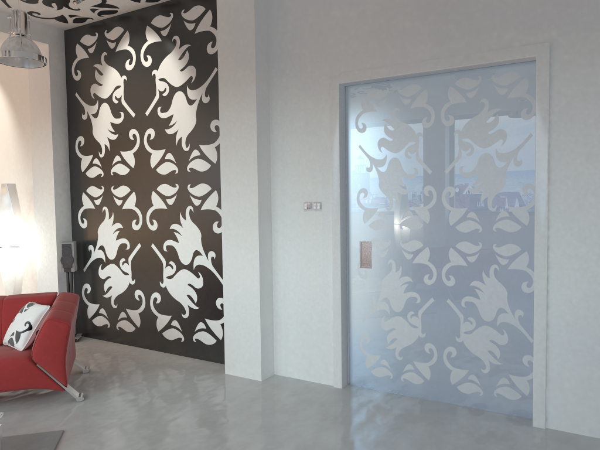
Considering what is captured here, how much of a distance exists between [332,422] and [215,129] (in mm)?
2763

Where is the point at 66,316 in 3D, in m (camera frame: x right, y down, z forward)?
(-1.85, 0.72, 4.13)

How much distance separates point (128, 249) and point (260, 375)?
2111 millimetres

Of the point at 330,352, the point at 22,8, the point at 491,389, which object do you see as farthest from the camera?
the point at 22,8

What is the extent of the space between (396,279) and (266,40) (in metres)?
2.29

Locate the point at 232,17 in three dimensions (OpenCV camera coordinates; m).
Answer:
(-0.57, -1.76, 4.42)

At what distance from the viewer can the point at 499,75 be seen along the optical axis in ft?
11.9

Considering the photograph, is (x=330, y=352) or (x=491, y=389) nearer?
(x=491, y=389)

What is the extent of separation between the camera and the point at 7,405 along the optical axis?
401cm

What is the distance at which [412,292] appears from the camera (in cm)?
403

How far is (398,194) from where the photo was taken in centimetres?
404

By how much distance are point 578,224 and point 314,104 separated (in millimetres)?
2155

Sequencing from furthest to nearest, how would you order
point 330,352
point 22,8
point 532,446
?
point 22,8, point 330,352, point 532,446

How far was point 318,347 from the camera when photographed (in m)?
4.39

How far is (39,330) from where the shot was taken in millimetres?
3973

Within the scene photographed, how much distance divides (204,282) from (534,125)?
317 centimetres

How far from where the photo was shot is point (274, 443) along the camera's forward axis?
3328 millimetres

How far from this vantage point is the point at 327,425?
3.58m

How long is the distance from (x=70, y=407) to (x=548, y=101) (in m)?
4.05

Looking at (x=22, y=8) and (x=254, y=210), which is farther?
(x=22, y=8)

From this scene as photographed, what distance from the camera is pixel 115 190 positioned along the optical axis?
18.4 feet

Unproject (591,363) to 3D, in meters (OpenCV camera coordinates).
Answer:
(1.87, 0.89, 3.34)

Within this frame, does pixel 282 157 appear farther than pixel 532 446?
Yes
